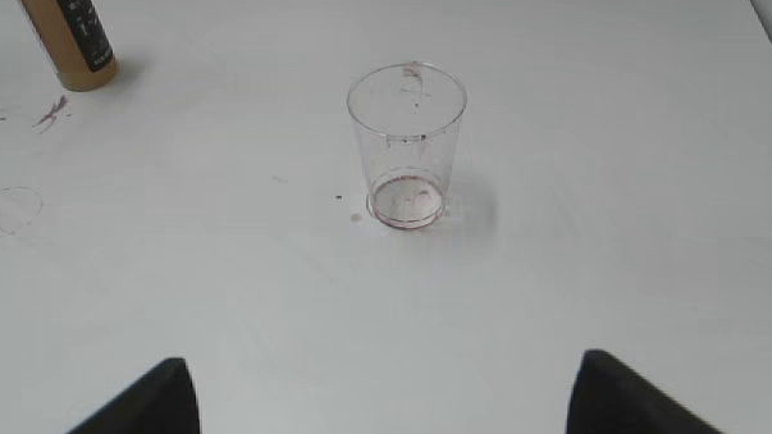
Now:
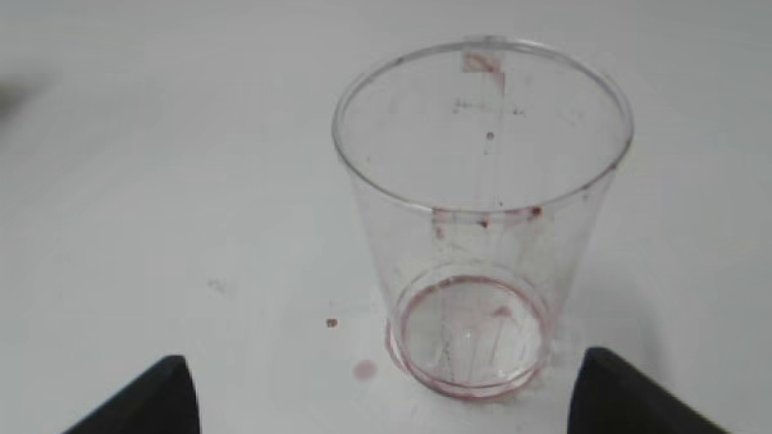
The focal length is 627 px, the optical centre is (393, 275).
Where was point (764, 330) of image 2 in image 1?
[545, 200]
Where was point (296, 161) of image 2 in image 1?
[315, 113]
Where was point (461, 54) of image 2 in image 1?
[402, 68]
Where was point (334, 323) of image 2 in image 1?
[340, 197]
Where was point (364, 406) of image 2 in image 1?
[356, 233]
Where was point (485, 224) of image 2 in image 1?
[405, 141]
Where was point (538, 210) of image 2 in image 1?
[424, 136]
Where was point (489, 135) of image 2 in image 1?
[416, 104]
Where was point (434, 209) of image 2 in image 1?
[387, 135]
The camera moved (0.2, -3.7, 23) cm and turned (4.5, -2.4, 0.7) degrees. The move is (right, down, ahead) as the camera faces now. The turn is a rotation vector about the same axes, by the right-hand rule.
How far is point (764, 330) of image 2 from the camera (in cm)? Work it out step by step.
In image 1: (545, 200)
Lens distortion: small
Without the rotation = (545, 200) rotated by (-4.5, 2.4, -0.7) degrees = (571, 247)
Parallax in x = 571 - 764 = -193 px
Pixels from centre = 571 - 393 = 178 px
Depth = (focal length × move right - pixels from centre × move ahead) / parallax = (627 × 0.2 - 178 × 23) / (-193) = (125.4 - 4094) / (-193) = -3968.6 / (-193) = 20.6 cm
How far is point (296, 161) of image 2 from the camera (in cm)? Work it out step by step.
In image 1: (315, 113)
Lens distortion: small
Without the rotation = (315, 113) rotated by (-4.5, 2.4, -0.7) degrees = (341, 166)
Parallax in x = 341 - 296 = 45 px
Pixels from centre = 341 - 393 = -52 px
Depth = (focal length × move right - pixels from centre × move ahead) / parallax = (627 × 0.2 - (-52) × 23) / 45 = (125.4 - (-1196)) / 45 = 1321.4 / 45 = 29.4 cm
